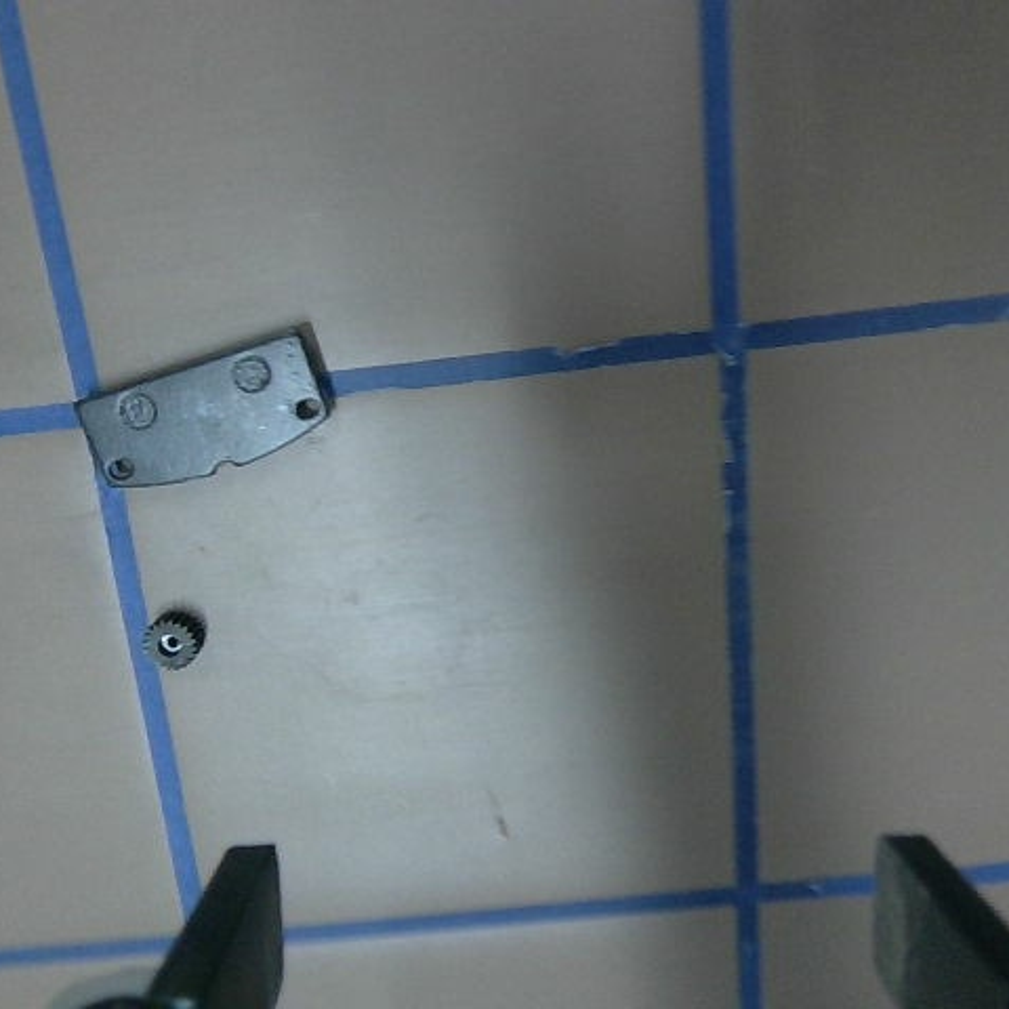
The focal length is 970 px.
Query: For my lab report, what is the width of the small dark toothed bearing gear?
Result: ~0.9 inches
